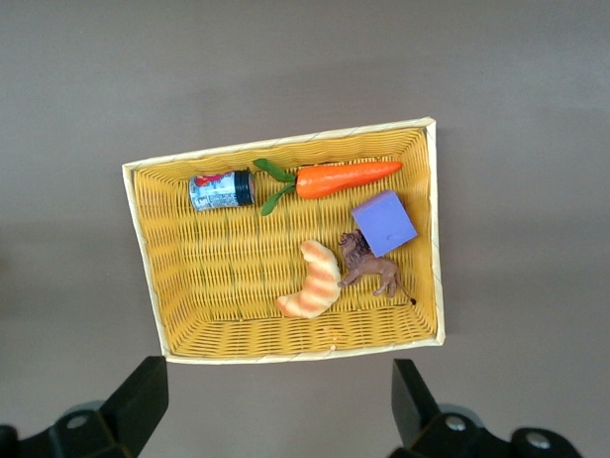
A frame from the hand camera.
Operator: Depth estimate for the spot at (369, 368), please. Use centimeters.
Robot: approximately 58.3 cm
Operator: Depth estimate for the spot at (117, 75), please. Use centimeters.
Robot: approximately 53.1 cm
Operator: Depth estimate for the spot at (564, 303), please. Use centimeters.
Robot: approximately 54.2 cm
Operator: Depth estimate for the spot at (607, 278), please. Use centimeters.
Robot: approximately 53.1 cm
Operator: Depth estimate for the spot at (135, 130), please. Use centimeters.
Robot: approximately 54.3 cm
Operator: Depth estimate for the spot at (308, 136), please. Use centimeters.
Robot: approximately 46.1 cm
